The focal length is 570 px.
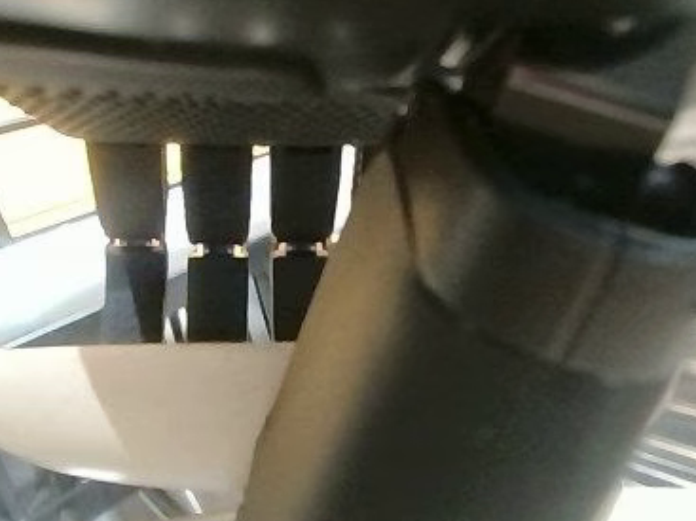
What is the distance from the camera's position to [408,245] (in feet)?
0.20

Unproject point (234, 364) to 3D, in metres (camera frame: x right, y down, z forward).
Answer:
(-0.018, 0.017, 0.090)

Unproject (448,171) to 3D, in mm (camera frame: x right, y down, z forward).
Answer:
(9, -8, 57)

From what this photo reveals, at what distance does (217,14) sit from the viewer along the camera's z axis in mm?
59

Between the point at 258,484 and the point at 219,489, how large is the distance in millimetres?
24

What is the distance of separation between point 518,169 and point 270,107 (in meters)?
0.04

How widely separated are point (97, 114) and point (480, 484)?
2.80 inches

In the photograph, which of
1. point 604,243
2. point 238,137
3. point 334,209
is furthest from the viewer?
point 334,209

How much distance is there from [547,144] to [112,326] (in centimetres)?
9.7

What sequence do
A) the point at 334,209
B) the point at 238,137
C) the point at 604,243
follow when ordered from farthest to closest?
the point at 334,209, the point at 238,137, the point at 604,243

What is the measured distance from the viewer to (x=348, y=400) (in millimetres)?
64

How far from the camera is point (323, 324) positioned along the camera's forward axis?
7.0 centimetres

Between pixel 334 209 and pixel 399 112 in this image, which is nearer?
pixel 399 112

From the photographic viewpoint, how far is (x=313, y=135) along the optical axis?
87 millimetres

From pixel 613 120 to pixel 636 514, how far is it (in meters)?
0.11

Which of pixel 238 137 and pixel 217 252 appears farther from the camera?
pixel 217 252

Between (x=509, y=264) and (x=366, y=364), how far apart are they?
0.02 metres

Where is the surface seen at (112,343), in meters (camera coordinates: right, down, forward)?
(-0.047, 0.017, 0.110)

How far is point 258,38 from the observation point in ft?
0.21

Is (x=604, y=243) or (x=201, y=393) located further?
(x=201, y=393)

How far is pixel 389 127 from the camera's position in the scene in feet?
0.23

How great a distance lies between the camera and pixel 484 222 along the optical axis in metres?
0.06

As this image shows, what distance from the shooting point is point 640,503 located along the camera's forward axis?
5.21 inches
